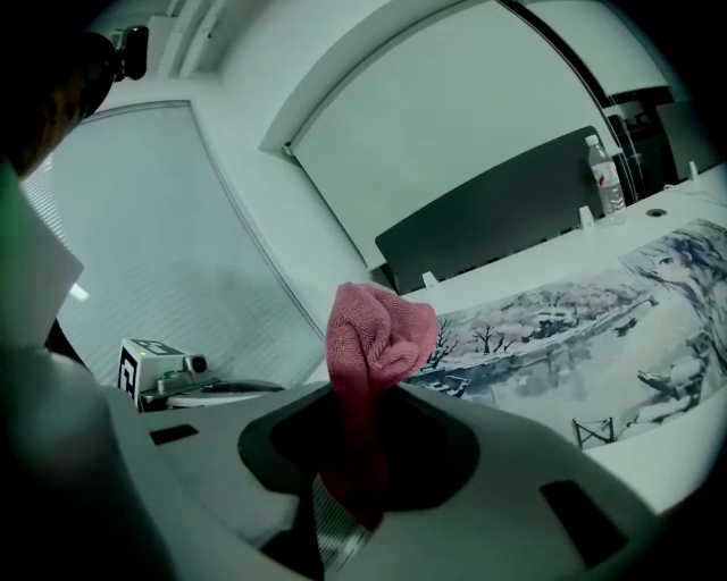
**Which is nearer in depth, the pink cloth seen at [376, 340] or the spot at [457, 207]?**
the pink cloth seen at [376, 340]

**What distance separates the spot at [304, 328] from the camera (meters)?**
~0.599 m

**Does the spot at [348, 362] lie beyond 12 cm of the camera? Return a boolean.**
false

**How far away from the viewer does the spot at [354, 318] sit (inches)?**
~3.5 in

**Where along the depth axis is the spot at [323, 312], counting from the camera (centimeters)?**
~64.8 cm

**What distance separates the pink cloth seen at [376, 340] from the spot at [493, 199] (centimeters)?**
~51.9 cm

